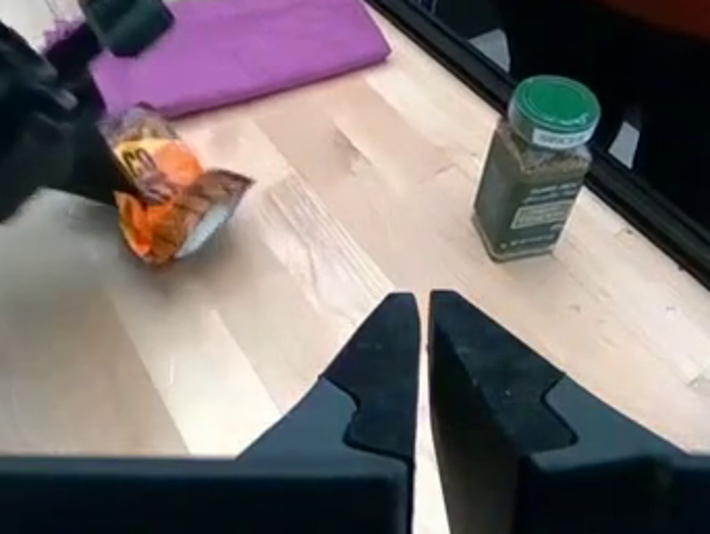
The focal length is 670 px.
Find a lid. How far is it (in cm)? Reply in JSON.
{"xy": [551, 107], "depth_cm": 34.2}
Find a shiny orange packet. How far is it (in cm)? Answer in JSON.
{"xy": [177, 210], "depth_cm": 36.1}
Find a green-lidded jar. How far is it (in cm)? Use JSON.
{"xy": [538, 163], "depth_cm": 34.9}
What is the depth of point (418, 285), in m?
0.393
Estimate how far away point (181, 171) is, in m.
0.381
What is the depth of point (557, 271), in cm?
40.5
